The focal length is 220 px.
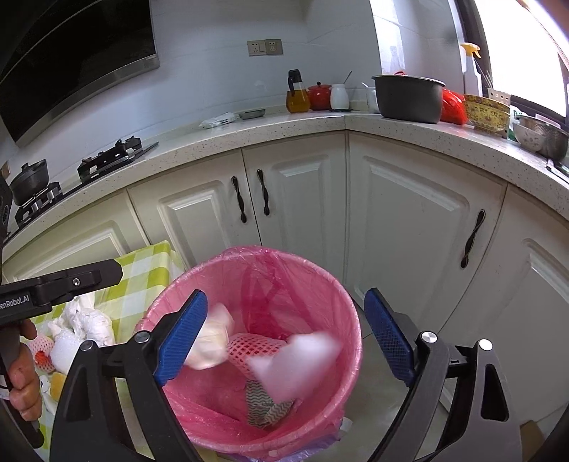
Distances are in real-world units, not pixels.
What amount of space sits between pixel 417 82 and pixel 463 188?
235 millimetres

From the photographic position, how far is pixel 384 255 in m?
0.59

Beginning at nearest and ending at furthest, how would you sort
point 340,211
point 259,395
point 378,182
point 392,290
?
point 259,395, point 378,182, point 392,290, point 340,211

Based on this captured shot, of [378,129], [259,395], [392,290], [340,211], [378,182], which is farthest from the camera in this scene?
[340,211]

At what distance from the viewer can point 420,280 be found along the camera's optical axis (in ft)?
1.54

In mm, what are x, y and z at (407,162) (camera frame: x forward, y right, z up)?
(400, 261, 156)

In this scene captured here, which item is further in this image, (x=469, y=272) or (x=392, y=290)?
(x=392, y=290)

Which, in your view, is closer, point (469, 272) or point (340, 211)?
point (469, 272)

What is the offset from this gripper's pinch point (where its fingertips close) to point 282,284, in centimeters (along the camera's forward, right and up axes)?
(16.3, -0.5, -3.0)

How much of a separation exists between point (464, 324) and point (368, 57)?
0.88 m

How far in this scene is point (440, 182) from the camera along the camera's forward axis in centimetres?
33.7

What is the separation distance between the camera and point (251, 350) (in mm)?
297

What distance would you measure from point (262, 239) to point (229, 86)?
2.485 feet

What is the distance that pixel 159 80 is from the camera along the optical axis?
26.67 inches

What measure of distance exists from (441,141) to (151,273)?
1.970 feet

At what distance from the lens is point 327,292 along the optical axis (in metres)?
0.23

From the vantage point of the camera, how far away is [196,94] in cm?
78.9

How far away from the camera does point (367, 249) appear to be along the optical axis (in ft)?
2.22

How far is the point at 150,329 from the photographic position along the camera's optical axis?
0.20 metres

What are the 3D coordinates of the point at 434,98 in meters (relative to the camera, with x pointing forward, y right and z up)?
(0.322, 0.321, 0.294)

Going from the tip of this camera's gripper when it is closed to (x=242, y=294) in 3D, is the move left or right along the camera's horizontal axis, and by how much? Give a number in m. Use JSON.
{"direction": "left", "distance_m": 0.065}

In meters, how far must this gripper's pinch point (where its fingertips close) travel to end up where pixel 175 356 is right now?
0.07

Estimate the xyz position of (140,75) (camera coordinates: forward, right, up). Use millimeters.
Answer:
(621, -657, 723)

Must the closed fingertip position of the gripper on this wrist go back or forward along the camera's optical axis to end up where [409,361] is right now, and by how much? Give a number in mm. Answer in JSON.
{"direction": "back", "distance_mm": 67}

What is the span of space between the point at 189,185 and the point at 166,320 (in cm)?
45.4

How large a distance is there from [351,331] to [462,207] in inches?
12.88
